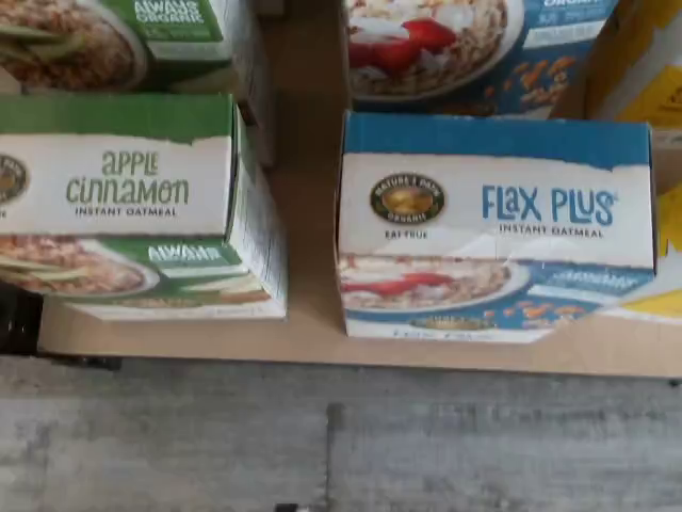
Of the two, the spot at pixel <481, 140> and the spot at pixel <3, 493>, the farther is the spot at pixel <3, 493>.
